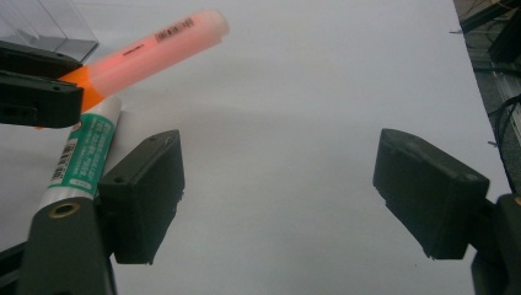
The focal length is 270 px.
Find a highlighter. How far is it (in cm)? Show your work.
Pixel: (103, 76)
Opposite edges: (138, 41), (154, 73)
Size in pixels = √((154 − 138)² + (73 − 41)²) = 36 px
Physical size ≈ 2.0 cm
Distance from the camera = focal length × physical size ÷ size in pixels = 270 × 2.0 ÷ 36 = 15.0 cm
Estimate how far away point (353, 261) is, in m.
0.141
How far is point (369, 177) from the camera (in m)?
0.168
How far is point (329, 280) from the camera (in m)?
0.137
